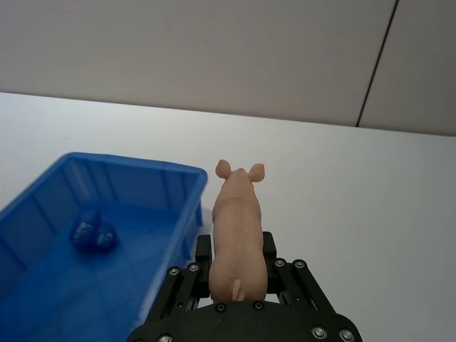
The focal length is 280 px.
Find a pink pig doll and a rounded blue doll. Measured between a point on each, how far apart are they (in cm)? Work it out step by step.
Pink pig doll: at (236, 214), depth ≈ 15.6 cm
Rounded blue doll: at (91, 231), depth ≈ 28.8 cm
Gap in the image plane ≈ 15.1 cm
Depth gap = 28.8 − 15.6 = 13.2 cm
Straight-line distance = √(gap in the image plane² + depth gap²) = √(15.1² + 13.2²) = 20.1 cm
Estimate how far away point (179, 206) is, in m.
0.345
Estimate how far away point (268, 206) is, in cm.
36.8
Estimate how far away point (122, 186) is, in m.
0.342
